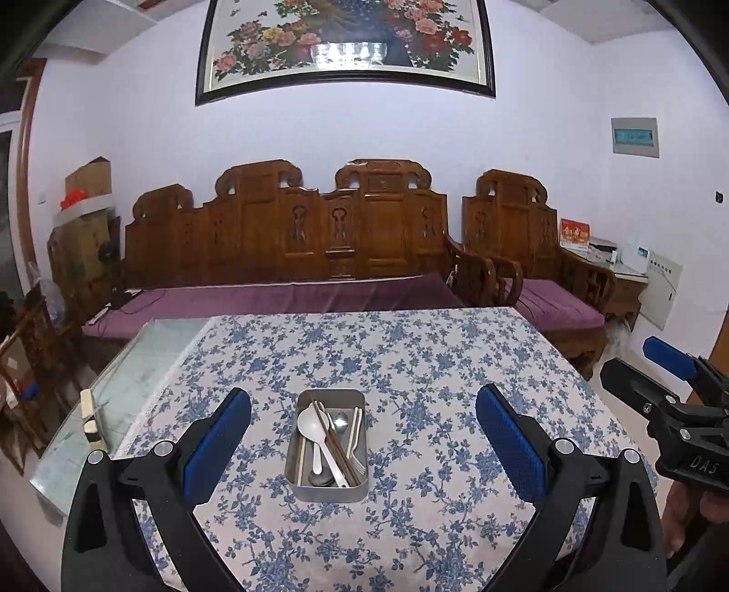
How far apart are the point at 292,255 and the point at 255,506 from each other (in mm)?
1300

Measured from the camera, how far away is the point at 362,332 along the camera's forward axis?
0.792m

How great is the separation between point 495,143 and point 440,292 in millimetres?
991

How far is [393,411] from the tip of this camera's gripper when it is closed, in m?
0.429

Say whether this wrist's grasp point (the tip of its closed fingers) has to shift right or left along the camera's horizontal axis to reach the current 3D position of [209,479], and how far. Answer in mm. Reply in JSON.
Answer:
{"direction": "left", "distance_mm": 52}

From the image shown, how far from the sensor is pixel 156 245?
1397 mm

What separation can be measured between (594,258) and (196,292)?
2368 mm

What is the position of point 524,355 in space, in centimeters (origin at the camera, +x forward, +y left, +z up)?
(66.7, -43.6, -12.4)

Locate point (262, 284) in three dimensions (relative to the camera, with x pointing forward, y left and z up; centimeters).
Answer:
(143.1, 54.4, 13.5)

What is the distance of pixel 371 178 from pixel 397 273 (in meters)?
0.538

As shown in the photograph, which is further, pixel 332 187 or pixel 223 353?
pixel 332 187

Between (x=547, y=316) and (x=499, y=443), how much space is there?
1.204 metres

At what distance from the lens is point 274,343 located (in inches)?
28.93

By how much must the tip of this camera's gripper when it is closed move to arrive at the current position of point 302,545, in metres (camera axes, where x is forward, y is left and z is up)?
(0.146, 0.085, -0.288)

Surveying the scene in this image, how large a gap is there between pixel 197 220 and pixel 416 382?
1.529 metres

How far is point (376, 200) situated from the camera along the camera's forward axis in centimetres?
142.5

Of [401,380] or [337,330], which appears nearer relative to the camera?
[401,380]

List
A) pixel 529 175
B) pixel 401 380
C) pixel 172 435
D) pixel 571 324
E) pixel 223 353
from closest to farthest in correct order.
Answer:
pixel 172 435 < pixel 401 380 < pixel 223 353 < pixel 571 324 < pixel 529 175

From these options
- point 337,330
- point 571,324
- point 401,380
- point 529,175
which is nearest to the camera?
point 401,380

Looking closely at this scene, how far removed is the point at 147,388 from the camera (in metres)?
0.533

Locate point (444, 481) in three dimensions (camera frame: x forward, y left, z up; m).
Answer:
(0.374, -0.128, -0.273)

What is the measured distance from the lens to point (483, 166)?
1382 mm

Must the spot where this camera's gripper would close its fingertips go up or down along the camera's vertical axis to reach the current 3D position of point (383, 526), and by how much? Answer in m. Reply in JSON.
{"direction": "down", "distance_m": 0.270}

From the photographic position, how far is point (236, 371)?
62.3 centimetres

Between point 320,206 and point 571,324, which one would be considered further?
point 320,206

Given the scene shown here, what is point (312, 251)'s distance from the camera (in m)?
1.463

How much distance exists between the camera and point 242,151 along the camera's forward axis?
129.9 centimetres
